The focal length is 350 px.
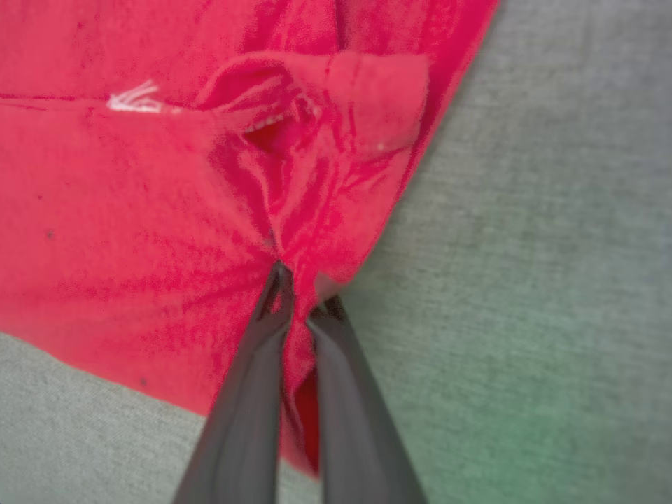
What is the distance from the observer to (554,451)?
0.252ft

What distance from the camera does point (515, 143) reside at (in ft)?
0.230

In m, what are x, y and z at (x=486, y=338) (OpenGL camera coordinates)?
(0.031, -0.018, -0.076)

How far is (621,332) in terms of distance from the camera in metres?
0.071

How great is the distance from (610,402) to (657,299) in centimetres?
2.2

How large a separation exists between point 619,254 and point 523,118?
0.103 ft

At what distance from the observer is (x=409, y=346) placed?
3.15 inches

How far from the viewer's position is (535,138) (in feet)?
0.227

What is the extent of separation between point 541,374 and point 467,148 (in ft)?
0.160

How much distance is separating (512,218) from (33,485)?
207 mm

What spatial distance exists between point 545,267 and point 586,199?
0.57 inches

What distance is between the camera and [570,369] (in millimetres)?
74

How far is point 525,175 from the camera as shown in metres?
0.070

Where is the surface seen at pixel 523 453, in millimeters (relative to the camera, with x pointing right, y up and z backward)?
(41, -44, -78)

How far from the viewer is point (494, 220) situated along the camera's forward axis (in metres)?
0.072

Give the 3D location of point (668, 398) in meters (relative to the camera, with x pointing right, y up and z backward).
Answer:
(0.065, -0.029, -0.071)

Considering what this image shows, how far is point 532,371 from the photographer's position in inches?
2.97
